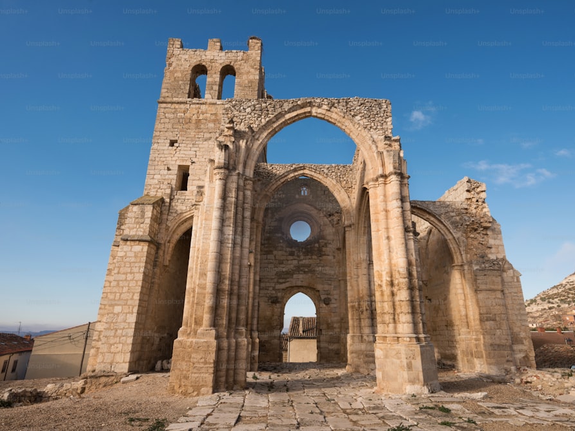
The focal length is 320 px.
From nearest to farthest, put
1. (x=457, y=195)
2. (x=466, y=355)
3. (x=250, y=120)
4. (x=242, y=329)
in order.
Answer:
(x=242, y=329) < (x=250, y=120) < (x=466, y=355) < (x=457, y=195)

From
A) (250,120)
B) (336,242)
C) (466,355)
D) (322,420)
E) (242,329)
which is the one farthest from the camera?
(336,242)

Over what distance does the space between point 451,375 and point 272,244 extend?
926 cm

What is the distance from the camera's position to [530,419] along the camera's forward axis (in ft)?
14.8

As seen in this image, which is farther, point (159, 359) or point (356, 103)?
point (159, 359)

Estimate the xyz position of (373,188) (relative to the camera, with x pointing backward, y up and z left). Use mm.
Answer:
(-8557, 715, -2291)

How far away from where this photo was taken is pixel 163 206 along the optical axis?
12.7m

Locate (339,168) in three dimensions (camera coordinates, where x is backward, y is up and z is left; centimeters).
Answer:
(-1366, 201, -222)

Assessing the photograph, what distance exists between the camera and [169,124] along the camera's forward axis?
14535 millimetres

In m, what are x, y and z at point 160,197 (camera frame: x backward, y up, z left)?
(-12.62, 0.68, 4.84)

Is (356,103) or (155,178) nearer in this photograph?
(356,103)

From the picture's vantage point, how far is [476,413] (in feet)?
16.3

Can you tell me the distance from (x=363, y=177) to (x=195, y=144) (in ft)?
24.0

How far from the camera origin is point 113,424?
4629 millimetres

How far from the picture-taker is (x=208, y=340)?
6.77 m

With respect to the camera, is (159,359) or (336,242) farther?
(336,242)

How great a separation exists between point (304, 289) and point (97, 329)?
8.51 metres

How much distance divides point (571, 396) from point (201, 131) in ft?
47.4

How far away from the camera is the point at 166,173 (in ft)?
44.3

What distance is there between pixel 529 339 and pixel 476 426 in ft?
28.9

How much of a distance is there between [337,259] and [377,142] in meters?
7.13

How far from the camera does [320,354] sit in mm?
14341

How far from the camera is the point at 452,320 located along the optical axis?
1202 cm
